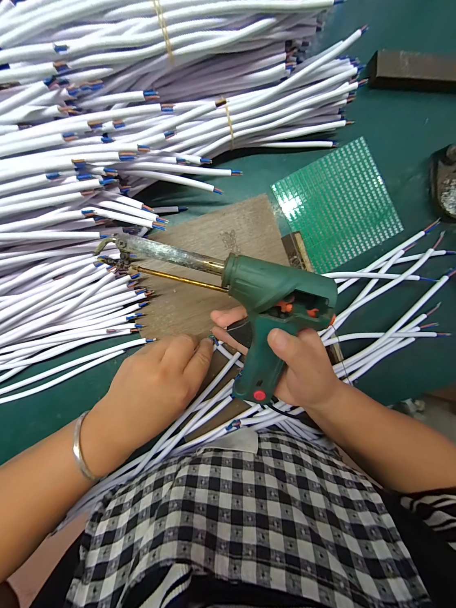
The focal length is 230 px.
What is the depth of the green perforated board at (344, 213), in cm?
28.9
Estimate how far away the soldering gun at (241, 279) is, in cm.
20.7
